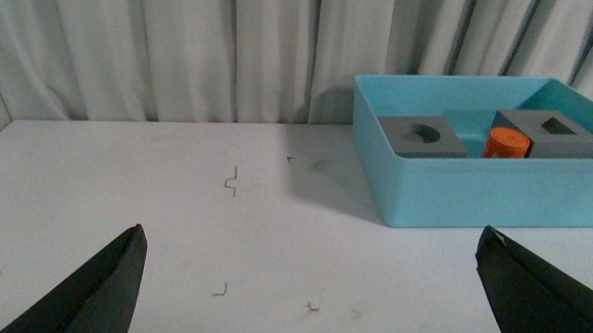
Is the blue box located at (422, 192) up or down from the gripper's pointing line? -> down
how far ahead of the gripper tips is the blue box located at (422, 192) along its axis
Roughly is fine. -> 28 cm
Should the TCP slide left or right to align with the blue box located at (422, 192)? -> right
